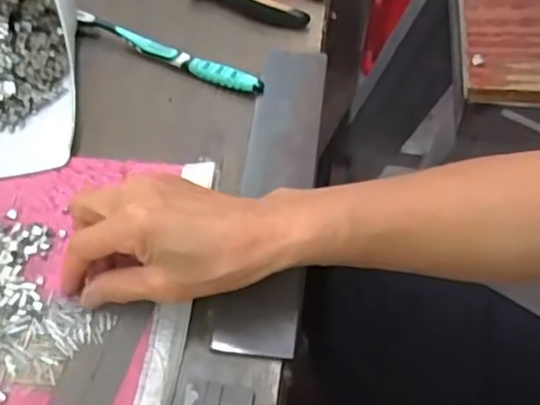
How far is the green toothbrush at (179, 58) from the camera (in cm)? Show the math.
Opposite edges: (76, 22), (262, 91)
Real size parallel to the image plane ≈ 15.9 cm
Size in the image = √((262 − 76)² + (91 − 22)²) = 198 px
Focal length ≈ 670 px
Distance from the camera = focal length × real size ÷ size in the image = 670 × 15.9 ÷ 198 = 53.8 cm
